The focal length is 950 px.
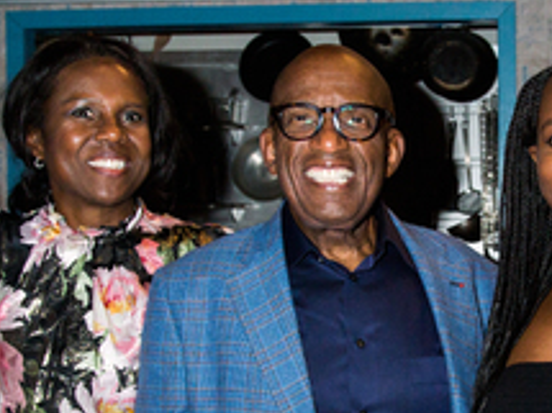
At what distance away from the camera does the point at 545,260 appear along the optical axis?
181 cm

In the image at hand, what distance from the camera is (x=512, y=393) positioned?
1.56m

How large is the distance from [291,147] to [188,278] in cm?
32

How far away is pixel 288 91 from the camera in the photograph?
1.89 meters

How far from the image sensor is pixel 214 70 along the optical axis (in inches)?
185

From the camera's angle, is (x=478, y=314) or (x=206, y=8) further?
(x=206, y=8)

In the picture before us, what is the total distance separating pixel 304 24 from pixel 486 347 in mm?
2106

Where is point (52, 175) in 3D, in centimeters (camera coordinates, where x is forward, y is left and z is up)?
(218, 48, 6)

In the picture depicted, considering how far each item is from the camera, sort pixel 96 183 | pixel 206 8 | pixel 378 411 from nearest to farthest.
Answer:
1. pixel 378 411
2. pixel 96 183
3. pixel 206 8

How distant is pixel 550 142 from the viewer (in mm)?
1647

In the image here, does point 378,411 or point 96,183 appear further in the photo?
point 96,183

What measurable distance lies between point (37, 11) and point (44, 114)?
1.74m

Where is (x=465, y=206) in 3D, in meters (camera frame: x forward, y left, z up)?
(3.98, -0.81, 0.00)

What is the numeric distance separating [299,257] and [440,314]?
0.30 metres

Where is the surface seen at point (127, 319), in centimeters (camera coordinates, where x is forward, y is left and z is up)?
(196, 29, -23)

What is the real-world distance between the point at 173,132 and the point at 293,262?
59 cm

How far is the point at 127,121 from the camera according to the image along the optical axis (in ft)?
7.12

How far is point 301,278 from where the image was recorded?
1.86 meters

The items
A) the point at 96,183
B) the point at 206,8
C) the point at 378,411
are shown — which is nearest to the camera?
the point at 378,411

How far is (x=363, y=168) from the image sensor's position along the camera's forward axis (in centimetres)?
184

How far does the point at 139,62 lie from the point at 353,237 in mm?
712

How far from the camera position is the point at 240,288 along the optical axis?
175 centimetres

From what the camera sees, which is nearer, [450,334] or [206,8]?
[450,334]
